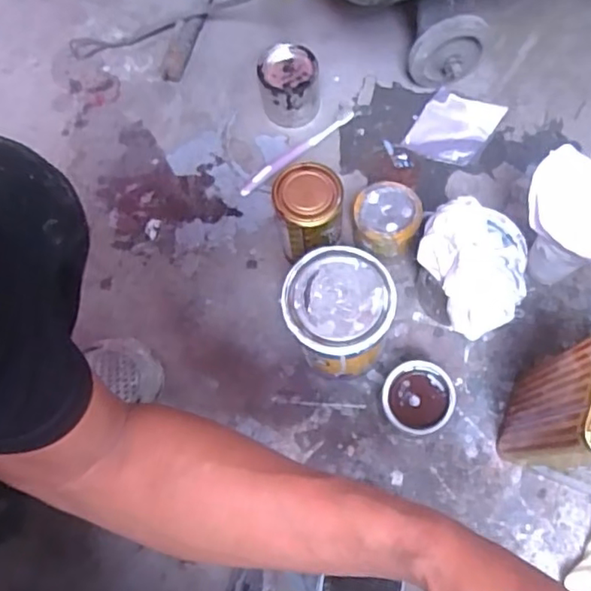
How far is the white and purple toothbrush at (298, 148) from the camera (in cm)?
76.0
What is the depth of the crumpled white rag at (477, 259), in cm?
57.8
